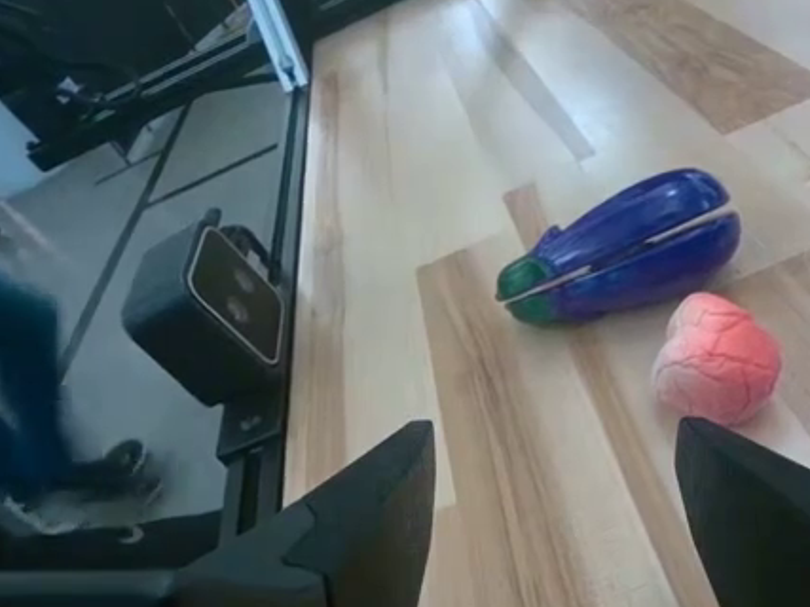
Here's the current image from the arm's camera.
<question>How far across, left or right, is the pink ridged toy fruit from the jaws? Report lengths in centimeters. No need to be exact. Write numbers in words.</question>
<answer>four centimetres right</answer>
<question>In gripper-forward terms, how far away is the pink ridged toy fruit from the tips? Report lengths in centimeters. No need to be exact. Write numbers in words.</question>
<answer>three centimetres</answer>
